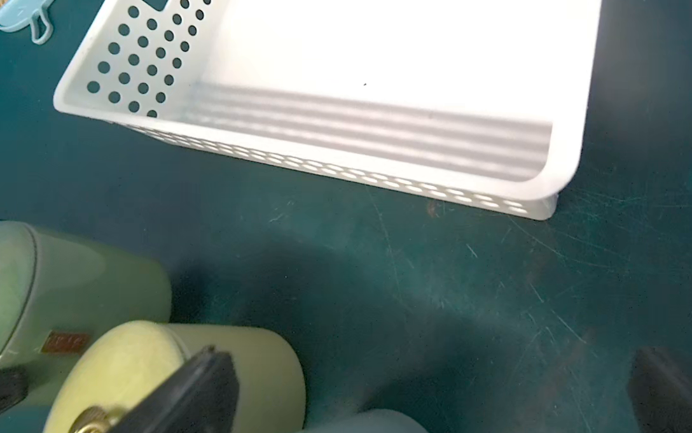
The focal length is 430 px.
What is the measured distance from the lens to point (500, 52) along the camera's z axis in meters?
0.26

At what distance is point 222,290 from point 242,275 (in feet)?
0.06

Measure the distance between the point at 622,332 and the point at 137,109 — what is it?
362mm

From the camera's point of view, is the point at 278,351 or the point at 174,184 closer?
the point at 278,351

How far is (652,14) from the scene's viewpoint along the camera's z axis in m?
0.21

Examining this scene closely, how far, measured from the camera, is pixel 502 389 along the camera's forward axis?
22.0 centimetres

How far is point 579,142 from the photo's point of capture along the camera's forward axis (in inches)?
5.90

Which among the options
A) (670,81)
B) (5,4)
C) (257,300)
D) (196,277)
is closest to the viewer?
(670,81)

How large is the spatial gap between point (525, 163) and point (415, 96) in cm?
8.8

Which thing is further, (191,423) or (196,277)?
(196,277)

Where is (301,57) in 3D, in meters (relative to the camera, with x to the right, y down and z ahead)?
(-0.034, -0.119, 0.338)

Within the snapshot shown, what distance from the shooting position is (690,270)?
187mm

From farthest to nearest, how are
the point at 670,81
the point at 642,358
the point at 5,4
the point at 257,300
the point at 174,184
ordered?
1. the point at 5,4
2. the point at 174,184
3. the point at 257,300
4. the point at 670,81
5. the point at 642,358

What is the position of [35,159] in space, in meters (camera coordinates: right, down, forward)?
(-0.294, -0.057, 0.473)

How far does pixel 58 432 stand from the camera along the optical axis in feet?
0.73

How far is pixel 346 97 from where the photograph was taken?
1.010 ft

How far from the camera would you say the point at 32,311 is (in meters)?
0.24

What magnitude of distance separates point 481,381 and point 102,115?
263mm

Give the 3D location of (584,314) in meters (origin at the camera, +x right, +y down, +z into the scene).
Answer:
(0.120, 0.046, 0.207)

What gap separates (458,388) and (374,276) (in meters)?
0.07

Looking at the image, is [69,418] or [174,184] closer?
[69,418]

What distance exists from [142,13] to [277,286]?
0.22 m

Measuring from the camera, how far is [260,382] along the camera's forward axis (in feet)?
0.79
